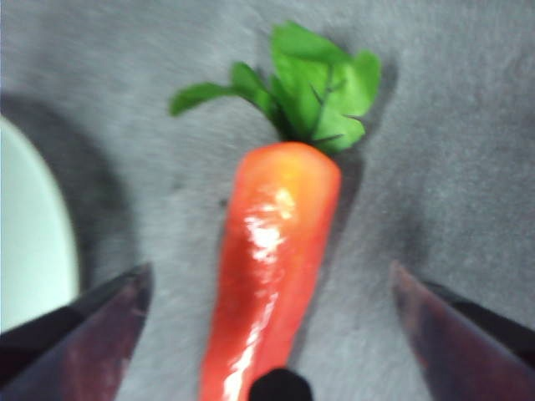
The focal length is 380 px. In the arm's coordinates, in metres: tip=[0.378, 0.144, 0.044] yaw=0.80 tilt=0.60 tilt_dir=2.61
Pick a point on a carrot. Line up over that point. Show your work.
Carrot: pixel (272, 251)
Where the gripper would land: (273, 272)
Gap right in the image ≈ 0.001 m
Gap up in the image ≈ 0.006 m
Image right, in the arm's axes = (cos(yaw), sin(yaw)) = (cos(0.80), sin(0.80)) = (0.697, 0.717)
Image up, in the arm's axes = (-sin(yaw), cos(yaw)) = (-0.717, 0.697)
Move = gap right × image right + gap up × image up = 0.001 × (0.697, 0.717) + 0.006 × (-0.717, 0.697) = (-0.004, 0.005) m
New position = tip + move = (0.378, 0.144) + (-0.004, 0.005) = (0.374, 0.149) m
Length of the move = √((-0.004)² + 0.005²) = 0.006 m
Already lined up (within 0.02 m)? 0.006 < 0.02, so yes
